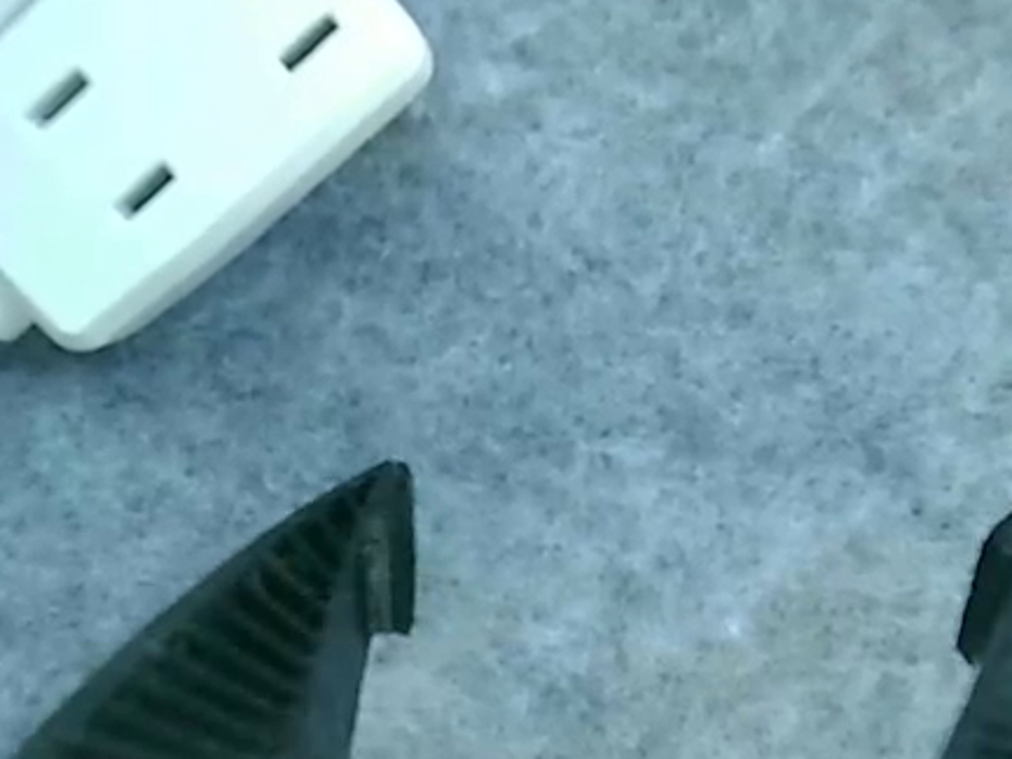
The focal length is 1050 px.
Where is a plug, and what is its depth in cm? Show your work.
Pixel: (218, 54)
Edge pixels: (39, 0), (252, 239)
Apparent size = sqrt((252 - 39)^2 + (239 - 0)^2) = 320 px
Physical size: about 2.9 cm
Depth = focal length * physical size / apparent size = 1050 * 2.9 / 320 = 9.5 cm
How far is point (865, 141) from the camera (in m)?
0.119
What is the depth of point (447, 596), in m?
0.124
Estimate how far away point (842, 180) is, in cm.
12.0
